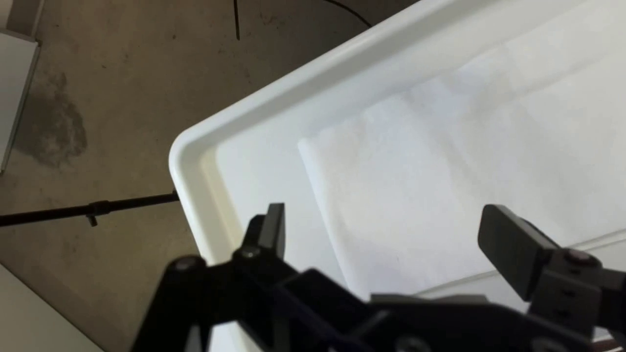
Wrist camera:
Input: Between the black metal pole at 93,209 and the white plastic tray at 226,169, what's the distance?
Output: About 20.2 inches
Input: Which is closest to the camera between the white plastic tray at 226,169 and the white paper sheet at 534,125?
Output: The white paper sheet
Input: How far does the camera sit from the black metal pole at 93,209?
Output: About 27.6 inches
